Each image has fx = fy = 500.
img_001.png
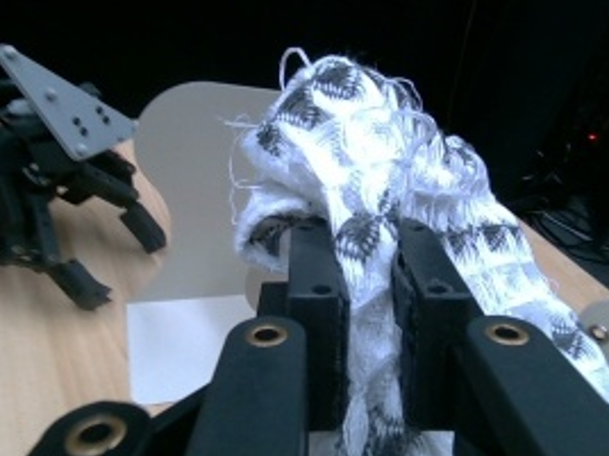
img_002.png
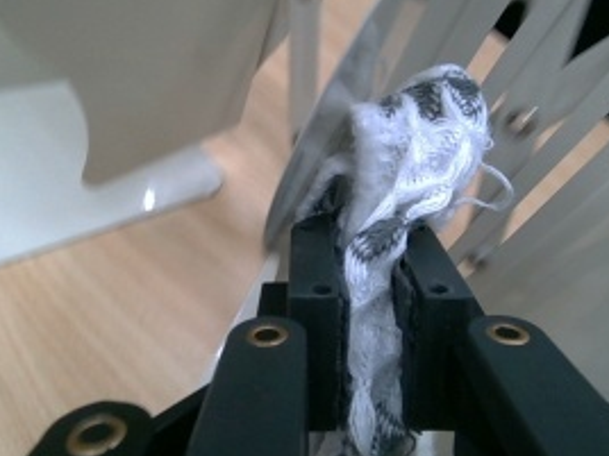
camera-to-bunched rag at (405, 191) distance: 9.2 centimeters
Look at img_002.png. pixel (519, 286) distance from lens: 19.1 centimeters
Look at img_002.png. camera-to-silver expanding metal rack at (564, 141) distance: 14.8 centimeters
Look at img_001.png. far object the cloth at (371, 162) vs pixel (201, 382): pixel (201, 382)
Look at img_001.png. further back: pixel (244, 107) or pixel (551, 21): pixel (551, 21)
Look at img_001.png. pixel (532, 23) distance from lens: 146.9 centimeters
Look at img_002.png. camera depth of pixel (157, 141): 17.9 centimeters
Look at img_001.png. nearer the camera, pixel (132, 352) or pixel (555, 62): pixel (132, 352)
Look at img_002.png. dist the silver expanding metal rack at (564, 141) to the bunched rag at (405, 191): 8.5 centimeters
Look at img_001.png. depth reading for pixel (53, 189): 33.8 centimeters
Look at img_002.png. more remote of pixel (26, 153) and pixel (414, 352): pixel (26, 153)
